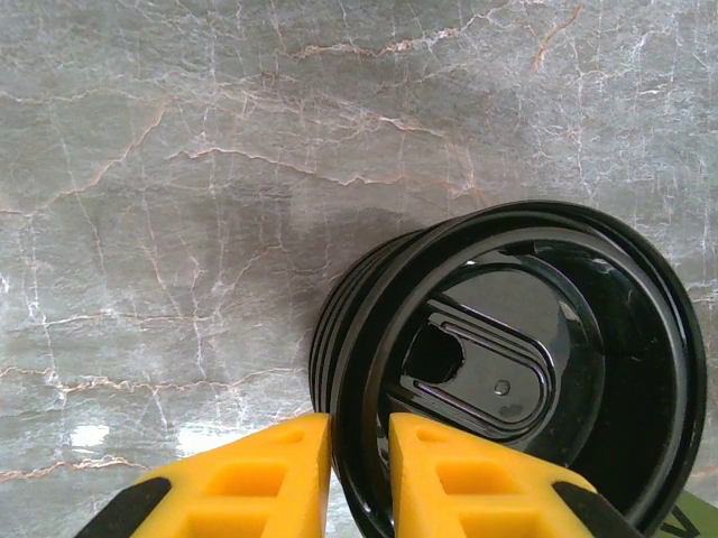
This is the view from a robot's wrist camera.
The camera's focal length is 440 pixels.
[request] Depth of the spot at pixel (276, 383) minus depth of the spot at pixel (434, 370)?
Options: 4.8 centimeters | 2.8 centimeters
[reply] 4.8 centimeters
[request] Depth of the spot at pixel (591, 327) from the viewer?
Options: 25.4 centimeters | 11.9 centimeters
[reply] 11.9 centimeters
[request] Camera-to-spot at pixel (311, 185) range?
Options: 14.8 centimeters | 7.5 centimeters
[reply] 14.8 centimeters
